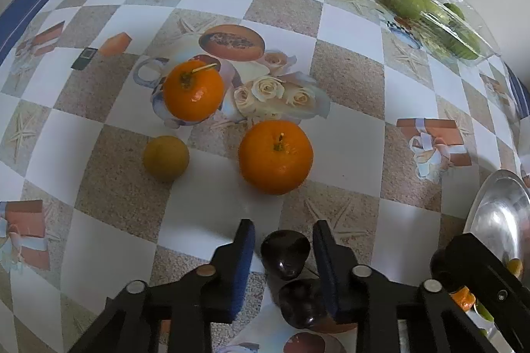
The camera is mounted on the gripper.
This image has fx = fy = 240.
If objects in the photo were listed from top to bottom, which of the large orange at (276, 153) or the smaller orange at (192, 96) would come earlier?
Answer: The smaller orange.
Which is nearer to bumping into the top border of the picture: the large orange at (276, 153) or the dark fruit at (284, 249)?
Answer: The large orange.
If a laser pointer held at the smaller orange at (192, 96) put its dot on the dark fruit at (284, 249), in which direction across the image was it shining, left or right?
Answer: Right.
Imagine a barrier running down the right edge of the frame. Which would be nearer to it sideways, the smaller orange at (192, 96) or the large orange at (276, 153)?
Answer: The large orange.
